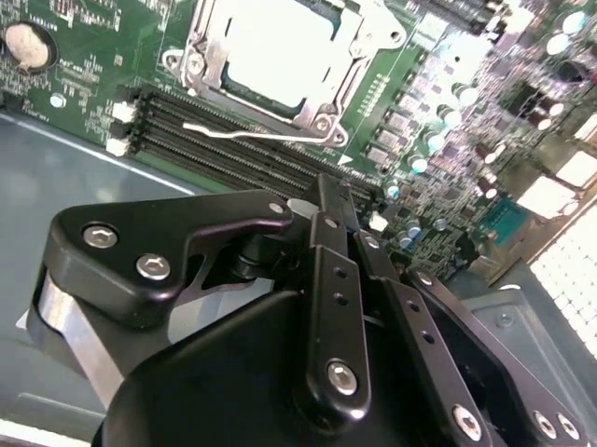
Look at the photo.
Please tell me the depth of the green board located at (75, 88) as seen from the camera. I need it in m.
I'd say 0.194 m.
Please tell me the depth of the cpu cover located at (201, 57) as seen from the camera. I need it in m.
I'd say 0.176 m.
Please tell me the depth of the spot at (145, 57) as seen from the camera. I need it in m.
I'd say 0.183 m.
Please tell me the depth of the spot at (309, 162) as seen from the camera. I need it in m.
I'd say 0.206 m.
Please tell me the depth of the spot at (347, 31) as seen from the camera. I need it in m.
I'd say 0.166 m.
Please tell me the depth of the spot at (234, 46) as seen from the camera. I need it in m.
I'd say 0.171 m.
